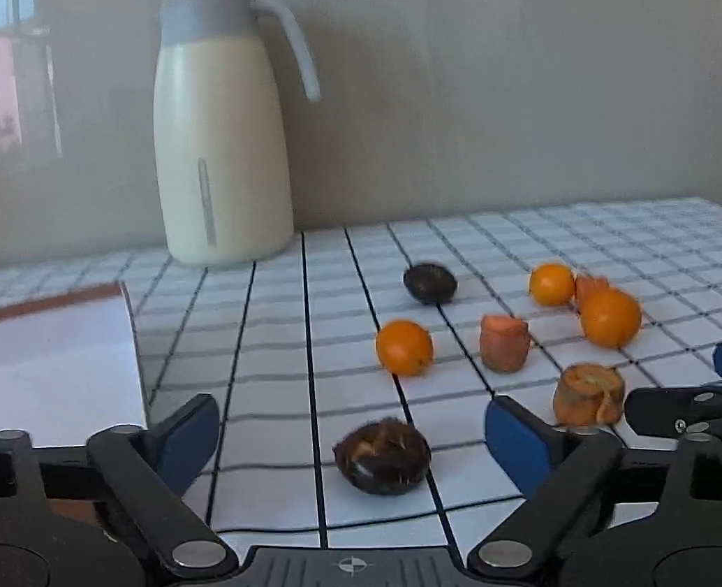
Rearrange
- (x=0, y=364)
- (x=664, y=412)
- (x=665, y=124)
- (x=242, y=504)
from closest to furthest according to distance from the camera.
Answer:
(x=664, y=412), (x=242, y=504), (x=0, y=364), (x=665, y=124)

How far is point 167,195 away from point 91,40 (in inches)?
9.24

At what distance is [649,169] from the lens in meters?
0.629

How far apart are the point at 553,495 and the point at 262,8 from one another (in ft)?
1.588

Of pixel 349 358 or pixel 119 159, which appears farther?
pixel 119 159

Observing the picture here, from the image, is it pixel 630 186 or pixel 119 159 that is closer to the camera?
pixel 119 159

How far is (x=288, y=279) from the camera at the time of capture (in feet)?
1.479

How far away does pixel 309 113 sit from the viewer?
554 mm

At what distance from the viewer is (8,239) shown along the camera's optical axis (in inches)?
21.72

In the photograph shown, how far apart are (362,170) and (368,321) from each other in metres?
0.272

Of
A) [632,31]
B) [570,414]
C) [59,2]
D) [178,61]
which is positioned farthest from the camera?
[632,31]

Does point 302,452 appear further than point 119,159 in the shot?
No

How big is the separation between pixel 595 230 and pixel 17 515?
0.567 m

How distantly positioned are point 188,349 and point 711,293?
1.319ft

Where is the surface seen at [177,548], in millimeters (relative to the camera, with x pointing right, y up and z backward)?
(-25, -36, -63)

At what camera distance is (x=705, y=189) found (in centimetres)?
65.0

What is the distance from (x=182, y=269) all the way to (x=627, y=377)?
0.400 meters

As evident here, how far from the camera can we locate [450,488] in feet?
0.679

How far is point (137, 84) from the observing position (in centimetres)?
51.7

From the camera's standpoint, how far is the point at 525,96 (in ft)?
1.895

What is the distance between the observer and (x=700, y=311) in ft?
1.086

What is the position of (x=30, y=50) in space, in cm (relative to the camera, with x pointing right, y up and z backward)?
(-39.4, 28.6, -48.1)

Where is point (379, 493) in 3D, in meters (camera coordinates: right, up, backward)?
(0.008, -0.081, -0.202)
